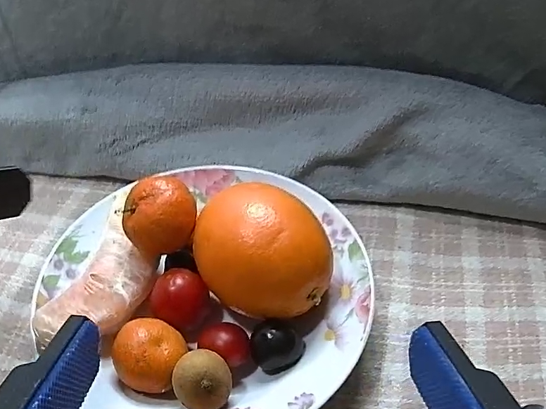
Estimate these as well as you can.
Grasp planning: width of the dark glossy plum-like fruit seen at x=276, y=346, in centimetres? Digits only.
2.4
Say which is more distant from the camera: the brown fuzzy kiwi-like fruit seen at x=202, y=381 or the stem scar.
stem scar
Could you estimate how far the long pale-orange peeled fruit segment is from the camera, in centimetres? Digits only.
21.1
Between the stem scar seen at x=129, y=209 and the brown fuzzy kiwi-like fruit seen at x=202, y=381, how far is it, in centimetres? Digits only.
9.4
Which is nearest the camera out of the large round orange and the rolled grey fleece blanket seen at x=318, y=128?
large round orange
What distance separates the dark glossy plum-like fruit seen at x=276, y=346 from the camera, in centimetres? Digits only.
19.3
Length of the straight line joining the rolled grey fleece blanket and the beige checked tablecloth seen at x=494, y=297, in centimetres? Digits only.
15.7
